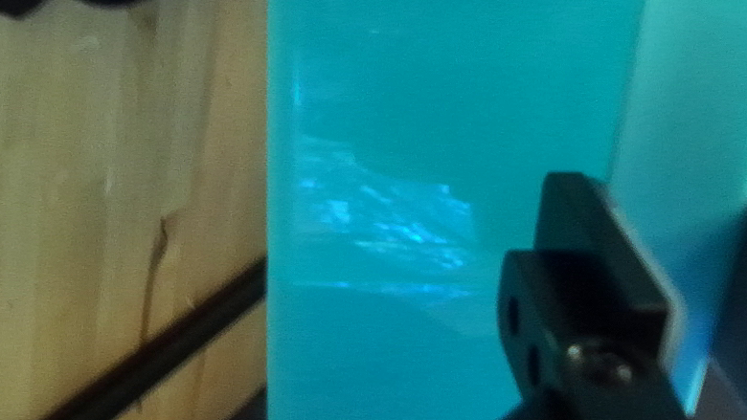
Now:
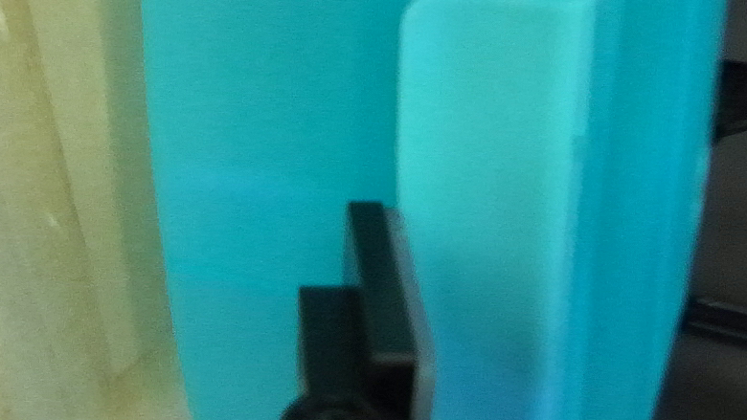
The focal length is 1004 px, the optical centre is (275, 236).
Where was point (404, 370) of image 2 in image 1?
on the gripper
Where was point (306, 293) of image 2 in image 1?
on the gripper
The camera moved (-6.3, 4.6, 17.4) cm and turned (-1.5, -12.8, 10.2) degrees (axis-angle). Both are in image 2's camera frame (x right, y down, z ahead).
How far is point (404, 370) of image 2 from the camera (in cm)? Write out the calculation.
Match in image 1: it moves with the camera, so can't triangulate
Depth ≈ 10.9 cm
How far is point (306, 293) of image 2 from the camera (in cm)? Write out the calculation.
Match in image 1: it moves with the camera, so can't triangulate
Depth ≈ 13.4 cm
